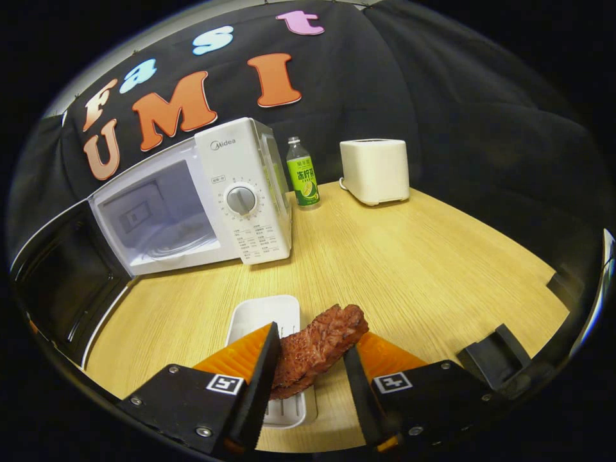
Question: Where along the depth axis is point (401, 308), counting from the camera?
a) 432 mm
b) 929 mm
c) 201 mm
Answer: c

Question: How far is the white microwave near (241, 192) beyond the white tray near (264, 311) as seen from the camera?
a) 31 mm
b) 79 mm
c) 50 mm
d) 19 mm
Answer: c

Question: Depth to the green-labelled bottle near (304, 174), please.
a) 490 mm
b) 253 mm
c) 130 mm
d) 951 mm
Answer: a

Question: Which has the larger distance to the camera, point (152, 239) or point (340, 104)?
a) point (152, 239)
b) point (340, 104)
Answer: b

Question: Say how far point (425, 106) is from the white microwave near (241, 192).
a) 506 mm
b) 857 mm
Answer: b

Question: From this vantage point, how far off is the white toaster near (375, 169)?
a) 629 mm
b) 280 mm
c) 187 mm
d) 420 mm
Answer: d

